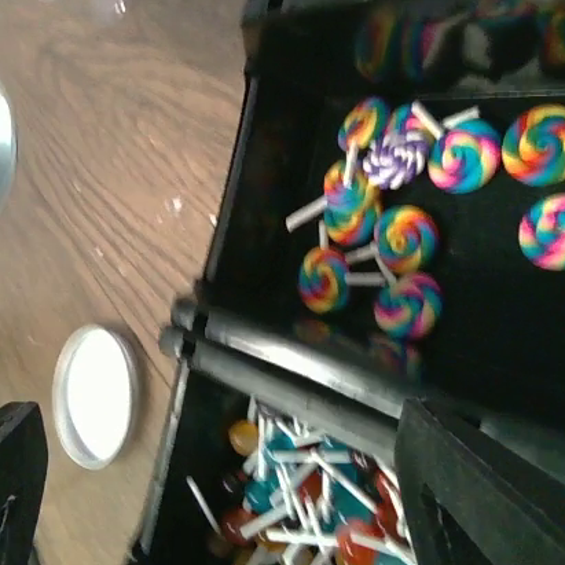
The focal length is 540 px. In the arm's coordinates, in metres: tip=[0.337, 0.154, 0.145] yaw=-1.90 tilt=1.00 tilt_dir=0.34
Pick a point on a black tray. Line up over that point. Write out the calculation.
Black tray: pixel (524, 348)
Going straight down, the gripper lands at: (370, 423)
Gap right in the picture ≈ 0.016 m
Gap up in the picture ≈ 0.022 m
Picture right, in the arm's axes = (cos(yaw), sin(yaw)) = (cos(-1.90), sin(-1.90)) = (-0.323, -0.946)
Picture up, in the arm's axes = (-sin(yaw), cos(yaw)) = (0.946, -0.323)
Move = gap right × picture right + gap up × picture up = 0.016 × (-0.323, -0.946) + 0.022 × (0.946, -0.323) = (0.016, -0.022) m
Goal = tip + move = (0.337, 0.154) + (0.016, -0.022) = (0.353, 0.132) m
Length of the move = √(0.016² + (-0.022)²) = 0.027 m
Already lined up (within 0.02 m)? 0.027 ≥ 0.02, so no
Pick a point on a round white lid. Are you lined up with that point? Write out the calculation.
Round white lid: pixel (96, 373)
Going straight down, the gripper lands at: (370, 423)
Gap right in the picture ≈ -0.241 m
Gap up in the picture ≈ 0.020 m
Picture right, in the arm's axes = (cos(yaw), sin(yaw)) = (cos(-1.90), sin(-1.90)) = (-0.323, -0.946)
Picture up, in the arm's axes = (-sin(yaw), cos(yaw)) = (0.946, -0.323)
Move = gap right × picture right + gap up × picture up = -0.241 × (-0.323, -0.946) + 0.020 × (0.946, -0.323) = (0.097, 0.222) m
Goal = tip + move = (0.337, 0.154) + (0.097, 0.222) = (0.434, 0.376) m
Length of the move = √(0.097² + 0.222²) = 0.242 m
Lined up (within 0.02 m)? 0.242 ≥ 0.02, so no
